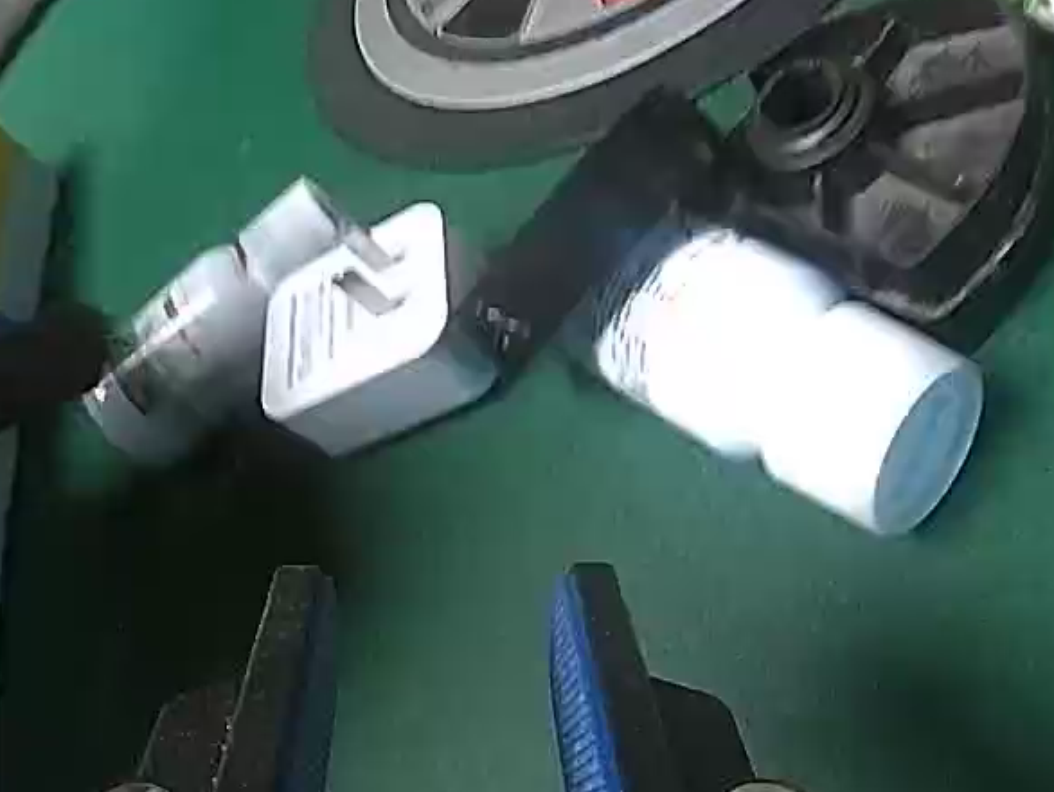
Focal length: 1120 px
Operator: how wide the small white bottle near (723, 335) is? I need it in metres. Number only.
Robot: 0.032
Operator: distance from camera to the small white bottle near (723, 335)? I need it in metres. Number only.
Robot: 0.175
